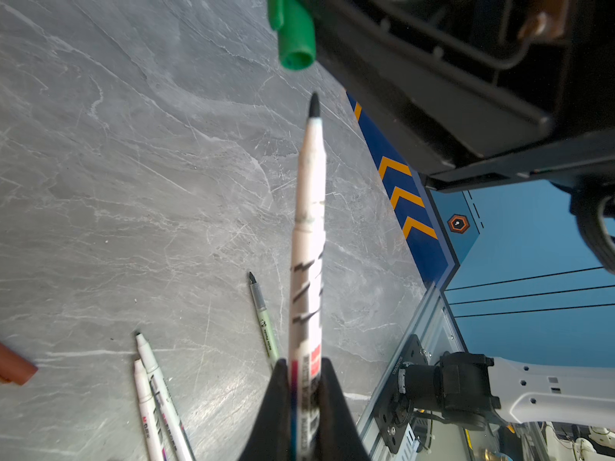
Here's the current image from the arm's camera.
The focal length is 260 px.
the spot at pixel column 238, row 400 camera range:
0.26 m
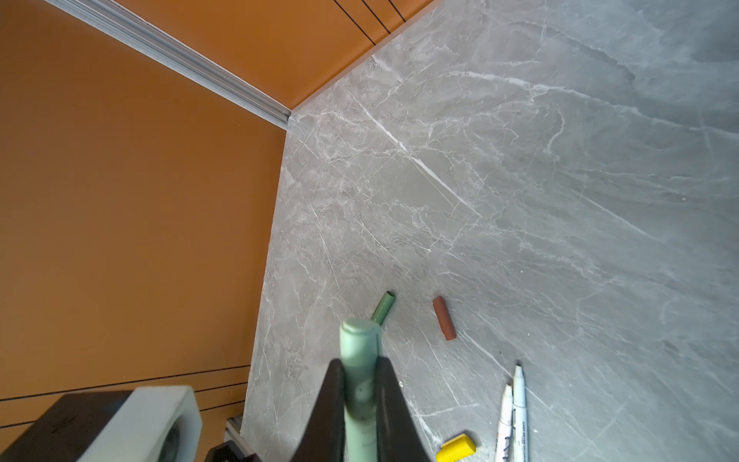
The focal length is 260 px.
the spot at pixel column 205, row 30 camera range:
0.53 m
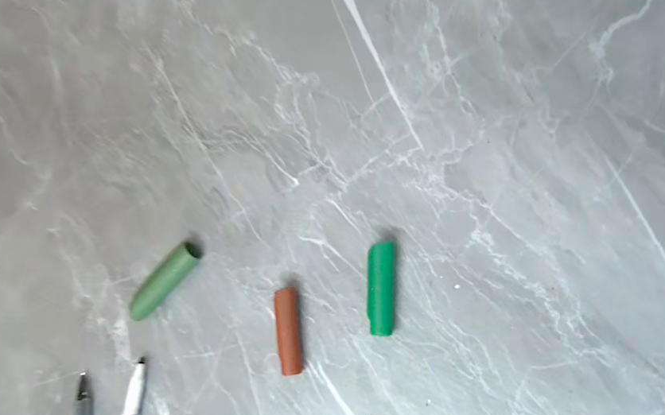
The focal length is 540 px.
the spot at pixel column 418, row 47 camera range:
0.27 m
